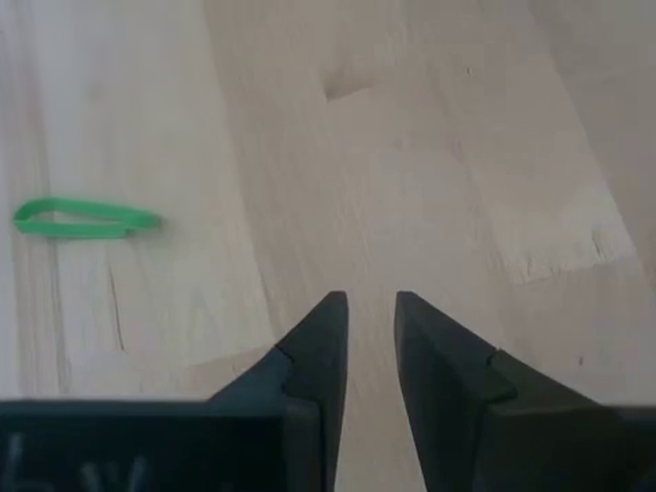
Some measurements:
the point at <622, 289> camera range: 15.9 centimeters
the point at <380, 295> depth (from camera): 17.4 centimeters
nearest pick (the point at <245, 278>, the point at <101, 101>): The point at <245, 278>
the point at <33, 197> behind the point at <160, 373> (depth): 3.0 centimeters
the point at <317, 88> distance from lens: 19.9 centimeters
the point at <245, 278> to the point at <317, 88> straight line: 9.0 centimeters
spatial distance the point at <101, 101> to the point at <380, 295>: 16.7 centimeters
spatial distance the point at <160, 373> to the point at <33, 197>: 11.0 centimeters
